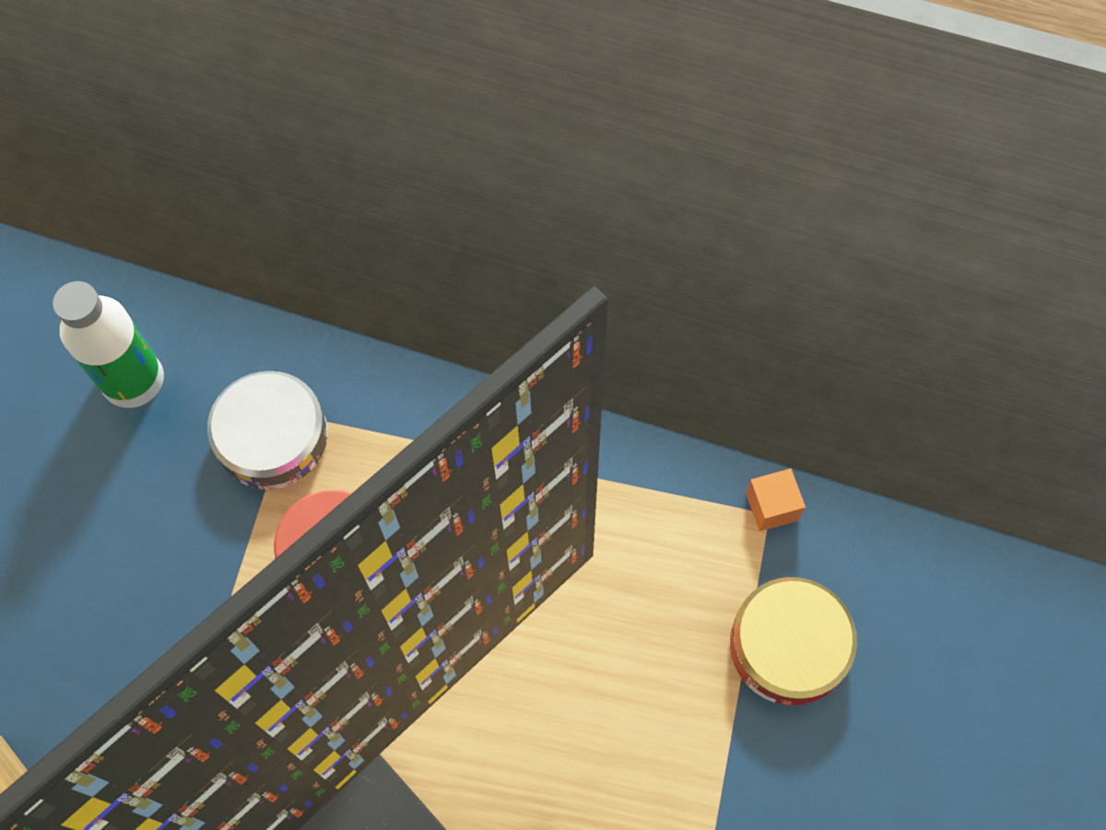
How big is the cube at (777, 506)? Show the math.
Real size ≈ 3.7 cm
Endpoints: (767, 475), (783, 524)
Size in pixels = √((783 - 767)² + (524 - 475)²) = 52 px
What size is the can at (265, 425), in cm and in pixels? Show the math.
Real size ≈ 8.8 cm
Endpoints: (236, 381), (301, 479)
Size in pixels = √((301 - 236)² + (479 - 381)²) = 118 px
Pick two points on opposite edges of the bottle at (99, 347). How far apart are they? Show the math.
Real size ≈ 4.7 cm
Endpoints: (79, 363), (133, 323)
Size in pixels = √((133 - 79)² + (363 - 323)²) = 67 px
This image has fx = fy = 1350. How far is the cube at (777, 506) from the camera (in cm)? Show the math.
Distance from the camera = focal length × real size / size in pixels = 1350 × 3.7 / 52 = 96.1 cm
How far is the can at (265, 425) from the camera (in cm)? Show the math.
Distance from the camera = focal length × real size / size in pixels = 1350 × 8.8 / 118 = 100.7 cm
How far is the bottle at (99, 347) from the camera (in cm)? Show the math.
Distance from the camera = focal length × real size / size in pixels = 1350 × 4.7 / 67 = 94.7 cm
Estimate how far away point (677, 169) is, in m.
1.156
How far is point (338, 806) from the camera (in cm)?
91.5
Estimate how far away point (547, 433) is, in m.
0.608
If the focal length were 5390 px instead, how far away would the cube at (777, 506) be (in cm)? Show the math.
Distance from the camera = focal length × real size / size in pixels = 5390 × 3.7 / 52 = 383.5 cm
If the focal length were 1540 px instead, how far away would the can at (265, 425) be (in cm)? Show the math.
Distance from the camera = focal length × real size / size in pixels = 1540 × 8.8 / 118 = 114.8 cm
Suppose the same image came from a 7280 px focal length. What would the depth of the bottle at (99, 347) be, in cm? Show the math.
Distance from the camera = focal length × real size / size in pixels = 7280 × 4.7 / 67 = 510.7 cm
